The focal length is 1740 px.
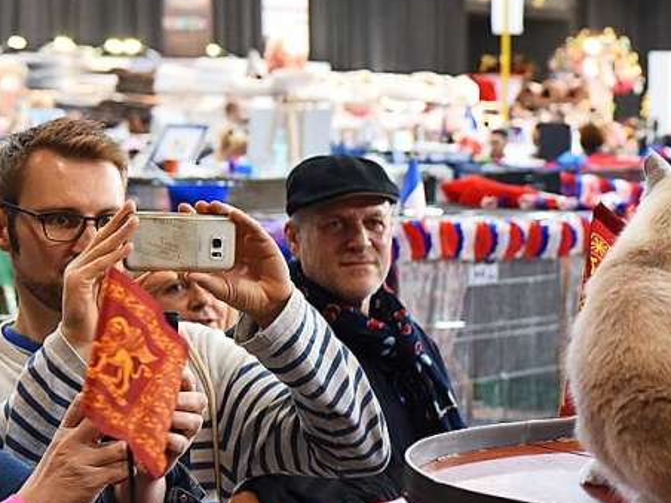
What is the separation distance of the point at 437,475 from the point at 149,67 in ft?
38.4

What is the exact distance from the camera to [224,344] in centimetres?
285

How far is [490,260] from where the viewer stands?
5301 millimetres

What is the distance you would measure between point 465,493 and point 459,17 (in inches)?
912

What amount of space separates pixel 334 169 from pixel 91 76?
1051cm

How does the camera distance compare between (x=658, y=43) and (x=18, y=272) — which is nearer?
(x=18, y=272)

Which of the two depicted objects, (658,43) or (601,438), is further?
(658,43)

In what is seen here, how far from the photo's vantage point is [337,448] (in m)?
2.67

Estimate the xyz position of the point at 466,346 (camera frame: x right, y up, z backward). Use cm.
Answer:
(40, -29, -527)

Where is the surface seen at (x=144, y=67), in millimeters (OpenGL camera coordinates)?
(-1410, 1366, -13174)

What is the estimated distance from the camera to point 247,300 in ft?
7.91

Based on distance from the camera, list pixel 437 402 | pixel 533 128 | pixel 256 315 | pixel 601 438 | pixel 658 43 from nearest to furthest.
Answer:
pixel 601 438 < pixel 256 315 < pixel 437 402 < pixel 533 128 < pixel 658 43

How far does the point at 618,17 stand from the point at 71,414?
2684 cm

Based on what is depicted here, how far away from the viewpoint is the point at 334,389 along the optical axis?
255 centimetres

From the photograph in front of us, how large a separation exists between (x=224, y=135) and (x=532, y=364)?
210 inches

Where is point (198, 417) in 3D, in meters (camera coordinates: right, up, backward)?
(-0.14, -0.17, -1.77)

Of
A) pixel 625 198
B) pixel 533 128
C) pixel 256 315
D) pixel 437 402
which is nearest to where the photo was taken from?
pixel 256 315

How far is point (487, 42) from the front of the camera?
26035mm

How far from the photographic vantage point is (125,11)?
20.2 m

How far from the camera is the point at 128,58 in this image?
16.7 meters

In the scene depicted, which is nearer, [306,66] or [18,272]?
[18,272]

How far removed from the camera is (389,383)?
10.1ft

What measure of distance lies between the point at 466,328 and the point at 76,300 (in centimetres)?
325
